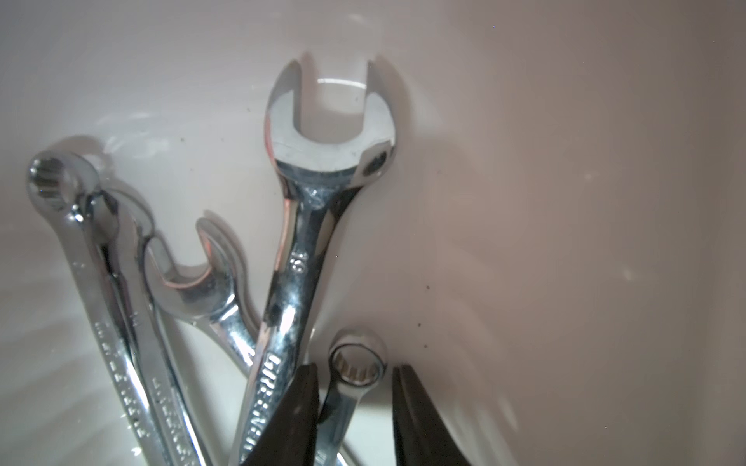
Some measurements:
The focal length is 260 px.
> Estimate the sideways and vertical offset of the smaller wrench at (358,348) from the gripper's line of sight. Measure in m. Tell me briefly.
About 0.002 meters to the left and 0.009 meters up.
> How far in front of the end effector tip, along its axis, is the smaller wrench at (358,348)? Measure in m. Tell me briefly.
It's 0.006 meters.
